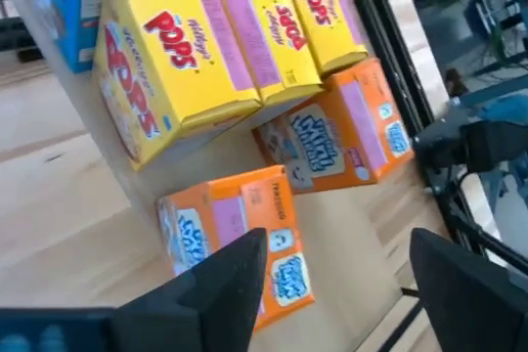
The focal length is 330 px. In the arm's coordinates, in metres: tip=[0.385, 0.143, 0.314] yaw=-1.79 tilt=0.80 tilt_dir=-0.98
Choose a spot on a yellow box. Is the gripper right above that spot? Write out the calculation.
Yellow box: at (264, 19)
Going straight down, the gripper lands at: (155, 249)
Offset right in the image ~ -0.007 m (measured in the arm's xy plane; from this camera angle, the point appears right of the landing spot)
Offset up in the image ~ 0.114 m
Image right, in the arm's axes = (cos(yaw), sin(yaw)) = (cos(-1.79), sin(-1.79)) = (-0.217, -0.976)
Image up, in the arm's axes = (-sin(yaw), cos(yaw)) = (0.976, -0.217)
Move = offset right * image right + offset up * image up = -0.007 * (-0.217, -0.976) + 0.114 * (0.976, -0.217) = (0.113, -0.018) m
Goal = tip + move = (0.385, 0.143) + (0.113, -0.018) = (0.498, 0.125) m
Length of the move = sqrt(0.113**2 + (-0.018)**2) = 0.114 m
Lined up (within 0.02 m)? 0.114 >= 0.02, so no
